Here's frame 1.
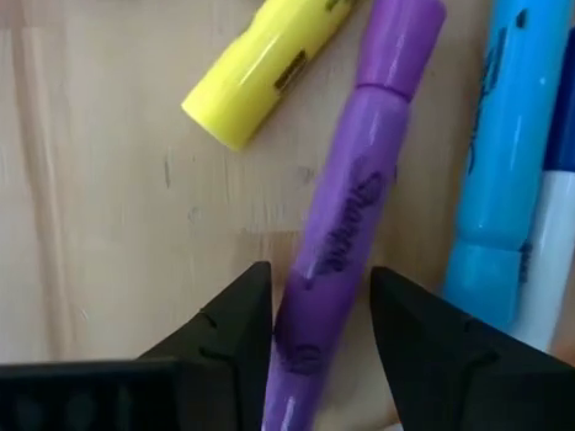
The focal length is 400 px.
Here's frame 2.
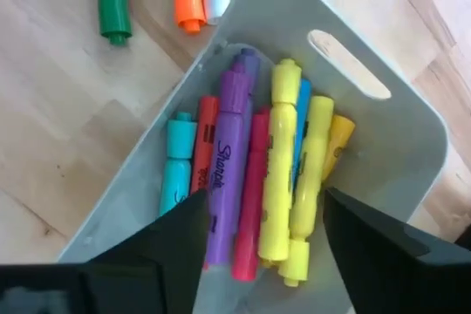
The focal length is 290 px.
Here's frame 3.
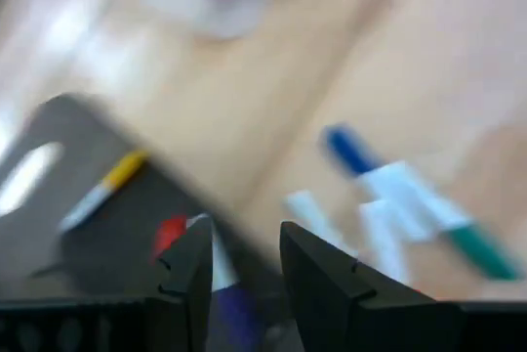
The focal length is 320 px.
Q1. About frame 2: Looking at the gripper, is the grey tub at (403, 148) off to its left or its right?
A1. right

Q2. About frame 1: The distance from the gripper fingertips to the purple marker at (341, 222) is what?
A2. 23 millimetres

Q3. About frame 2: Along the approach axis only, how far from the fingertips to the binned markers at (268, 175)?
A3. 68 millimetres

